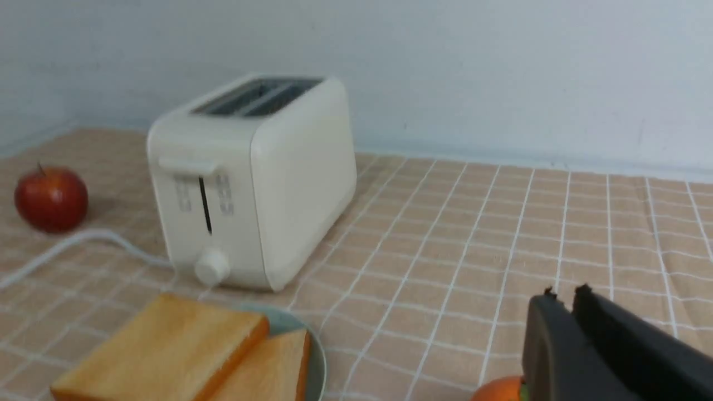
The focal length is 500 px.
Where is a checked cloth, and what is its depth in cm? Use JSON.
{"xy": [445, 251], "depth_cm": 55.7}
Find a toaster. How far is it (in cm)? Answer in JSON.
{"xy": [251, 184], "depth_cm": 43.4}
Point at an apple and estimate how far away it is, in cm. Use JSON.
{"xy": [52, 197], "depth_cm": 61.7}
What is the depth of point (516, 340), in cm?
42.8
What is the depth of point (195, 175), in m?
0.434
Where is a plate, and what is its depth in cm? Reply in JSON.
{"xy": [312, 356], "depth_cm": 40.7}
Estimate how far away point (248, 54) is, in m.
0.873
